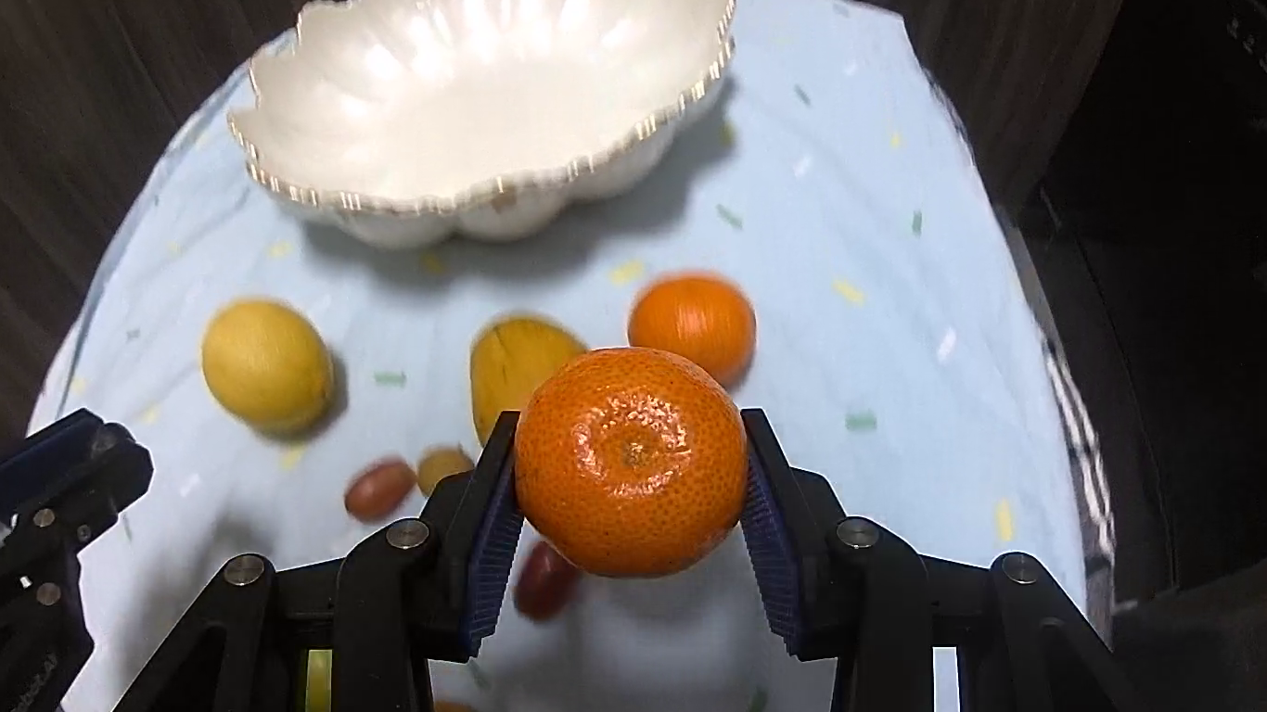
Side to side, the width of the firm orange seen at <629, 450> is about 4.1cm.
The distance between the lens and the white scalloped bowl is 34.3cm.
The distance separating the firm orange seen at <629, 450> and the white scalloped bowl seen at <484, 86> is roughly 30.5cm.
